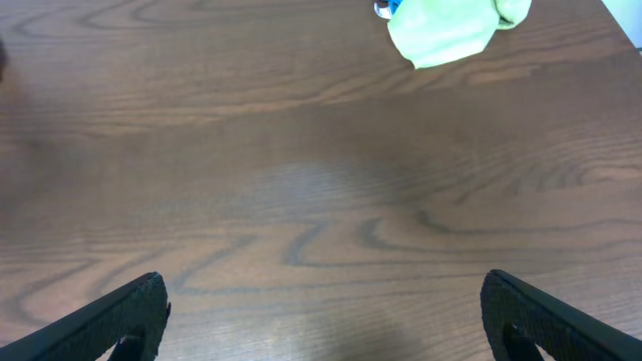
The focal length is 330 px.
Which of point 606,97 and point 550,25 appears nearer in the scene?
point 606,97

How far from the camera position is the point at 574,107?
0.46 meters

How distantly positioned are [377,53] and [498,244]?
0.33m

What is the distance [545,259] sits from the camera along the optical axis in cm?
38.4

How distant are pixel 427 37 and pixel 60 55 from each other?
1.960ft

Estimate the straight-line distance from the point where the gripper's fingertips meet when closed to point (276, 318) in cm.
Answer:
30.5

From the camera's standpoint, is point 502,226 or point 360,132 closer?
point 502,226

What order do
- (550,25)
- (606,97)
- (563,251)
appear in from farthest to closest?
1. (550,25)
2. (606,97)
3. (563,251)

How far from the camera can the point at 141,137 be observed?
0.47 m

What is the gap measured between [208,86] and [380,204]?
31.4 cm

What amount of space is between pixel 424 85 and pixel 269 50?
0.25 meters

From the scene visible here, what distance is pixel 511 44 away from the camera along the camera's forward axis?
0.51 metres

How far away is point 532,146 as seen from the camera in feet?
1.45

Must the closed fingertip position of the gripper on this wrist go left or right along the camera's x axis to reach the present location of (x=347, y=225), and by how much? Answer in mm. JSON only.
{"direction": "right", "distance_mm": 37}

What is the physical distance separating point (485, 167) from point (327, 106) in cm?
23.2

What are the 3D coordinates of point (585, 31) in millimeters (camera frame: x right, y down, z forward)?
(428, -237, 517)

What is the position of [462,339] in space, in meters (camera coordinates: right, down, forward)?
(0.159, 0.176, 0.355)

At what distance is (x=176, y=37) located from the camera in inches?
21.20

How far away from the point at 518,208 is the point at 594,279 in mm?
110

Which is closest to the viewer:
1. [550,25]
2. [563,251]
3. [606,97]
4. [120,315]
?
[120,315]

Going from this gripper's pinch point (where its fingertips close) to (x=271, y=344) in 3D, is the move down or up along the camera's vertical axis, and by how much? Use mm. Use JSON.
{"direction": "down", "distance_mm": 149}

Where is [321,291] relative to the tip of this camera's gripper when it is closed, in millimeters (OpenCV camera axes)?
(4, 96, 284)

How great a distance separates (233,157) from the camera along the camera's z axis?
45.0 centimetres

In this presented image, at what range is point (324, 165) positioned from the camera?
17.35 inches

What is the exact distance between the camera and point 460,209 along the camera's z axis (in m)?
0.41

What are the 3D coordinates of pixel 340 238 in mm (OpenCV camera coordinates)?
(28, 73, 402)

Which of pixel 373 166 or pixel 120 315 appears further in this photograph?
pixel 373 166
